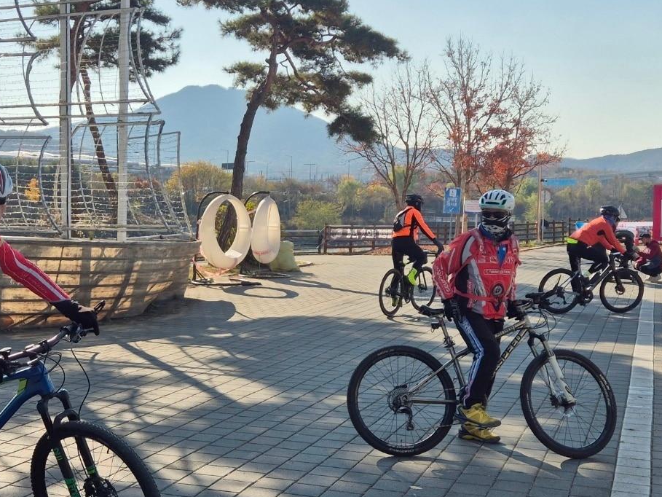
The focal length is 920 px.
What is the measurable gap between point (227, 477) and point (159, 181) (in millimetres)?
8390

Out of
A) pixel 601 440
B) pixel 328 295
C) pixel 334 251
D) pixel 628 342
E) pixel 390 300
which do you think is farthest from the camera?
pixel 334 251

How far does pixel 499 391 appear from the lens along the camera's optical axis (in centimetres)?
804

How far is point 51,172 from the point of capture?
41.0 feet

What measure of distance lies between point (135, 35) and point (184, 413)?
6517 mm

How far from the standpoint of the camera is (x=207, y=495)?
4.99 metres

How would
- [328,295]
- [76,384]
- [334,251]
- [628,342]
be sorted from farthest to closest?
1. [334,251]
2. [328,295]
3. [628,342]
4. [76,384]

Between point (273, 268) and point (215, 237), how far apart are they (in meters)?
3.56

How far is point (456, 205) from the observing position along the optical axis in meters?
29.1

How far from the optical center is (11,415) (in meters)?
3.61

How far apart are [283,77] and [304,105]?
3.32 feet

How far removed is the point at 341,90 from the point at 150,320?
1513 centimetres

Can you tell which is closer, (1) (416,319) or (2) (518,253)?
(2) (518,253)

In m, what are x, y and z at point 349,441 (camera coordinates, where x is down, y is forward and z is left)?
(1.31, 6.26, -0.12)

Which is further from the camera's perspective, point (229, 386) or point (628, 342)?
point (628, 342)

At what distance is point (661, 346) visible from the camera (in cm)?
1111

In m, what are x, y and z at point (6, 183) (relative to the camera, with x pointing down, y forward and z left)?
(-0.26, 3.58, 1.29)

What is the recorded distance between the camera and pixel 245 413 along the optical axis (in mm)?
7015

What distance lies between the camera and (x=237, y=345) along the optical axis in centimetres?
1060

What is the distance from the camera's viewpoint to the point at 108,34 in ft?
59.7

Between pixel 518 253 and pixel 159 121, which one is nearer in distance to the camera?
pixel 518 253

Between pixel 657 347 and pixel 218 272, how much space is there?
459 inches

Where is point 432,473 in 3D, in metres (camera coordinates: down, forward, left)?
(1.34, 5.54, -0.60)
